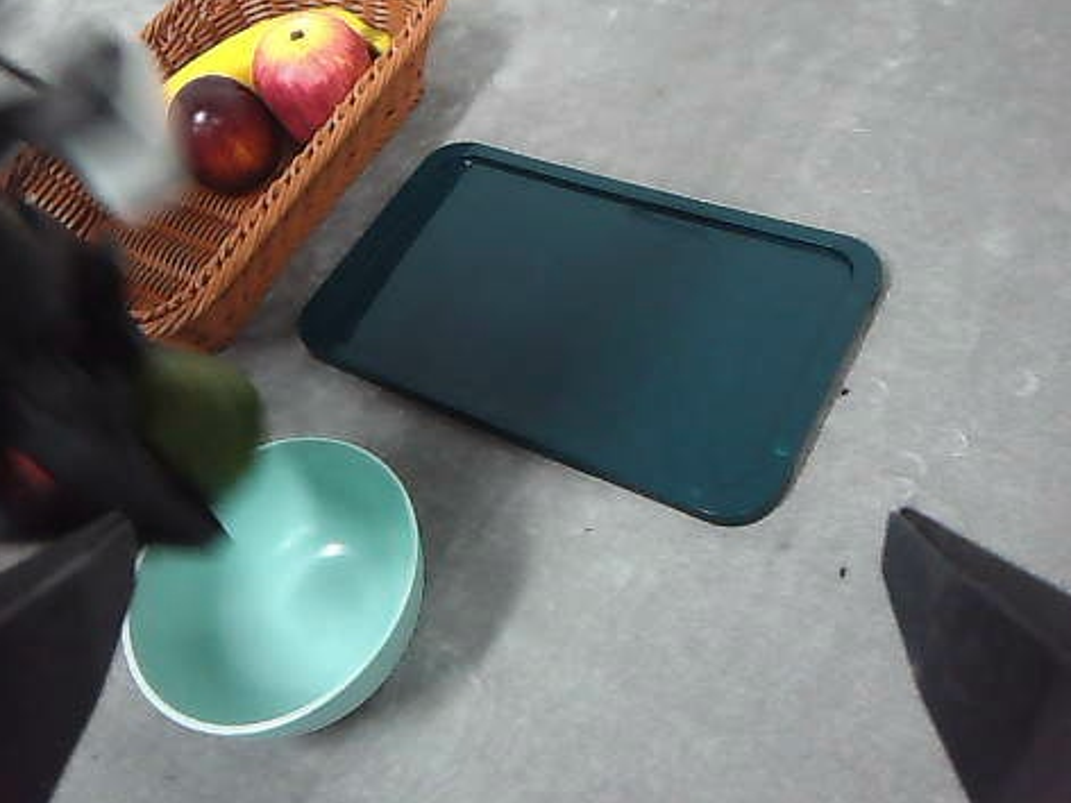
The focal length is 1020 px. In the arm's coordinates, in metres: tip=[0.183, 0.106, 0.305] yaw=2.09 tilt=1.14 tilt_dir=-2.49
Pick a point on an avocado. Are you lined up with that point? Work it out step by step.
Avocado: at (200, 413)
Where the gripper would land if lowered straight down: below the image
Offset right in the image ≈ -0.145 m
Offset up in the image ≈ 0.144 m
Image right, in the arm's axes = (cos(yaw), sin(yaw)) = (cos(2.09), sin(2.09)) = (-0.496, 0.868)
Image up, in the arm's axes = (-sin(yaw), cos(yaw)) = (-0.868, -0.496)
Move = offset right × image right + offset up × image up = -0.145 × (-0.496, 0.868) + 0.144 × (-0.868, -0.496) = (-0.053, -0.197) m
Goal = tip + move = (0.183, 0.106) + (-0.053, -0.197) = (0.130, -0.091) m
Distance to move = √((-0.053)² + (-0.197)²) = 0.204 m
Lined up (within 0.02 m)? 0.204 ≥ 0.02, so no
